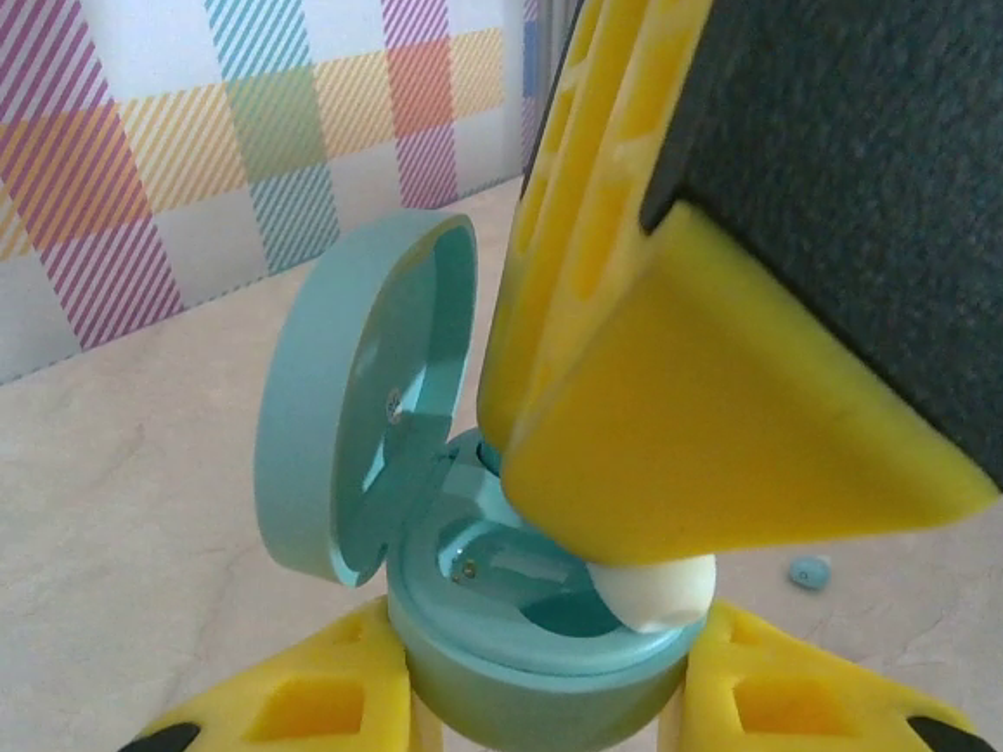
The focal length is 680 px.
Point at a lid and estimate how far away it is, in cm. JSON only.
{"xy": [383, 421], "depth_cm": 9.9}
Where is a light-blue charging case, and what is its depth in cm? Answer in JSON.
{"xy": [522, 661], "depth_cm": 6.7}
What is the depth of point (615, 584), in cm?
7.2
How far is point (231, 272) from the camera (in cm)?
62.6
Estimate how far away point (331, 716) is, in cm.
6.8
